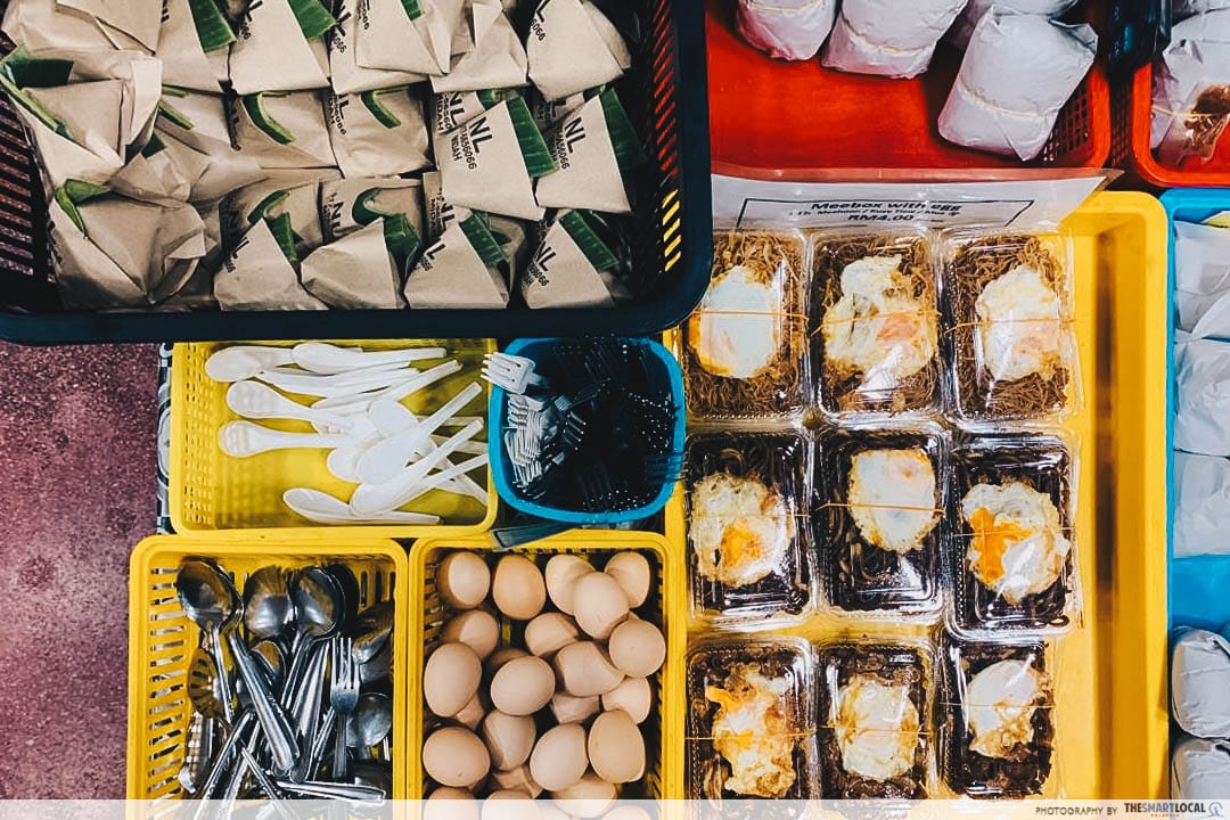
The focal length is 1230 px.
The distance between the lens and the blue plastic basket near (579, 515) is 86.0 cm.
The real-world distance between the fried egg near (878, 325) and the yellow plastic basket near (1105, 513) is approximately 26.2 cm.
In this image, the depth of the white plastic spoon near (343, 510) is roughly 94.9 cm.
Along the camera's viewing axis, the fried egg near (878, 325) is 94.9 cm out.
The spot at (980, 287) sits 96.3 cm from the camera.
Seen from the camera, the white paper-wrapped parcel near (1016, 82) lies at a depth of 93.1 cm.
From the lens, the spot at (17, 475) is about 111.0 cm away.
